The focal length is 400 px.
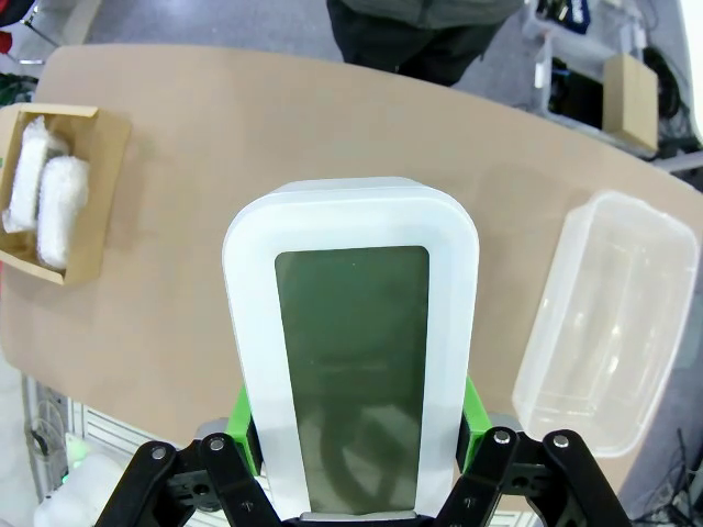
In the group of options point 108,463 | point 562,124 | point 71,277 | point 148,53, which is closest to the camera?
point 71,277

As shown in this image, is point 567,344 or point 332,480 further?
point 567,344

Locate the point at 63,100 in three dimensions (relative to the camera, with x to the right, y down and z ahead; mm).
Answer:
(-486, -287, 501)

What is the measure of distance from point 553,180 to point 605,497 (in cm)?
51.3

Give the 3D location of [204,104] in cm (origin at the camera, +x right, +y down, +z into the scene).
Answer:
(-20.6, -23.2, 50.0)

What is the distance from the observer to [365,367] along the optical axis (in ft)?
0.346

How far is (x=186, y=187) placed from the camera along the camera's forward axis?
20.13 inches

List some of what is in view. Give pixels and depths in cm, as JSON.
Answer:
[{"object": "clock", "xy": [352, 329], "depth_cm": 10.2}, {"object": "container", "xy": [616, 318], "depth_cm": 50.9}]

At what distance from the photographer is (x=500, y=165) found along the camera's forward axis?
498 mm

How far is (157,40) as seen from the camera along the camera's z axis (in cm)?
134.8

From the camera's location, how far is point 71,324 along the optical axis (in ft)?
1.756

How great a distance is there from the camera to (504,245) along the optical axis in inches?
19.97

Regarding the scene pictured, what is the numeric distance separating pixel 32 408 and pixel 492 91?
2.658m

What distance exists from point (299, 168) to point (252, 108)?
0.110m

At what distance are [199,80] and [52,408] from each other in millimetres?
1953

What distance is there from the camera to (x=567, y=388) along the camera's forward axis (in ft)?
1.703

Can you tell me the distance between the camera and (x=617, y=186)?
0.493m
